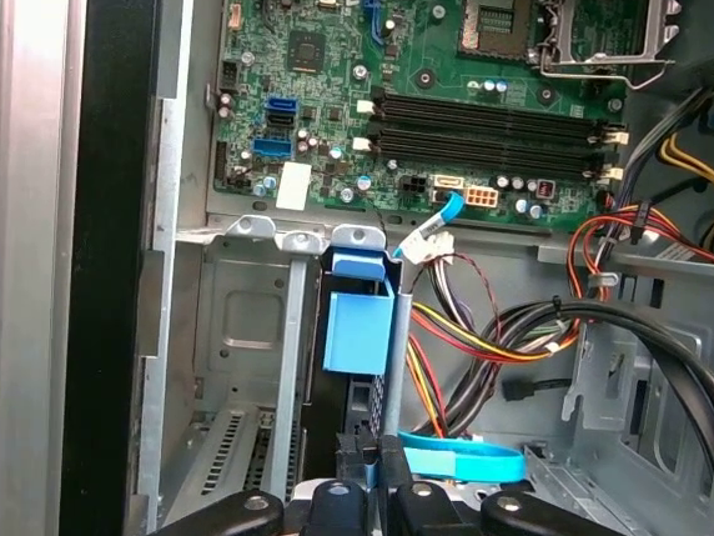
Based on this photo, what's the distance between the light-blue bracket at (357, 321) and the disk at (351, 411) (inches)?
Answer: Around 1.3 inches
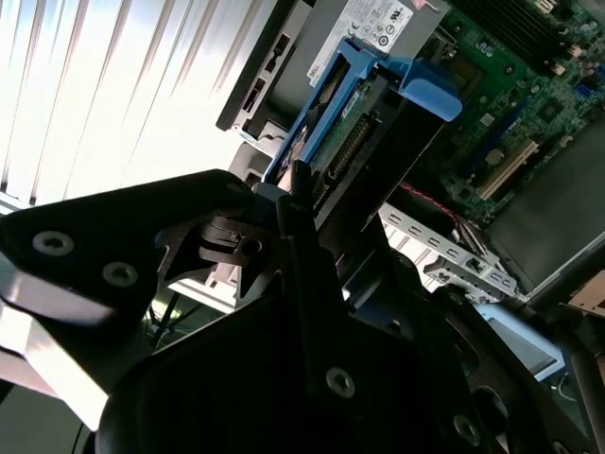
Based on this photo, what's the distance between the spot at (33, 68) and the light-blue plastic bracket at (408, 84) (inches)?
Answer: Around 19.2 inches
